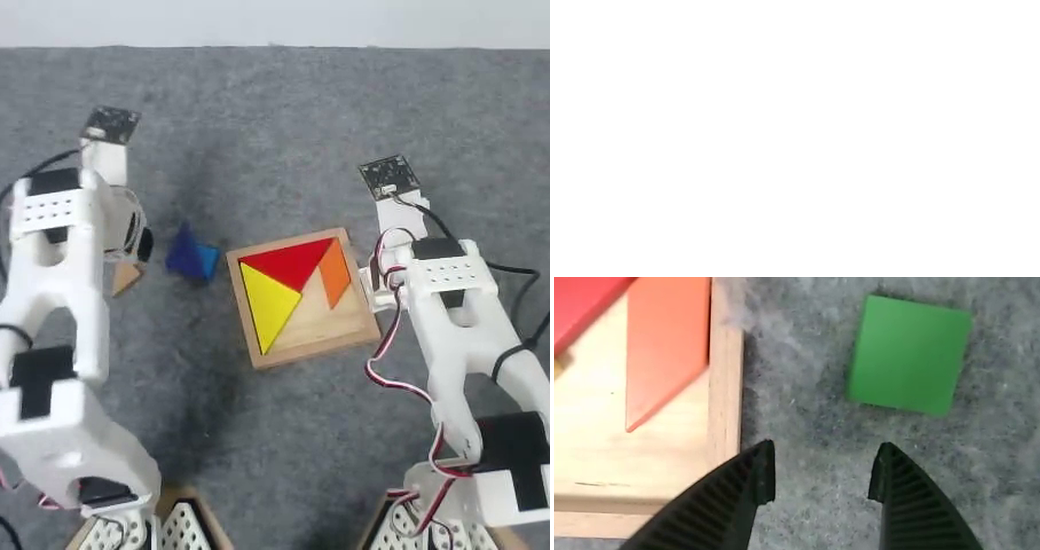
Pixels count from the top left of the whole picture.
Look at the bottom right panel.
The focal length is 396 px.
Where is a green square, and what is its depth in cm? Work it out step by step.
Location: (911, 354)
Edges: (854, 346), (962, 366)
Size in the image = sqrt((962 - 854)^2 + (366 - 346)^2) = 110 px
Physical size: about 3.8 cm
Depth = focal length * physical size / size in the image = 396 * 3.8 / 110 = 13.7 cm
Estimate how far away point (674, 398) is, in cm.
14.8
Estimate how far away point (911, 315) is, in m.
0.137
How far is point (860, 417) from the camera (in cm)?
15.2
